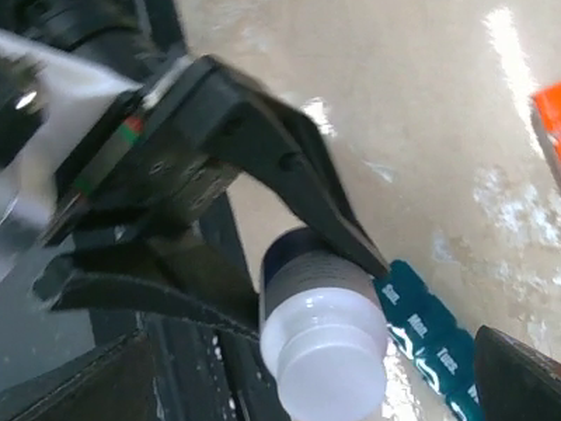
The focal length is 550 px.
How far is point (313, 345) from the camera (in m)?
0.19
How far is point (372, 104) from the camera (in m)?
0.40
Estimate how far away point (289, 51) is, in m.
0.42
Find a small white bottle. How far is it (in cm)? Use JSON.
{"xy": [323, 343], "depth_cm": 18.6}
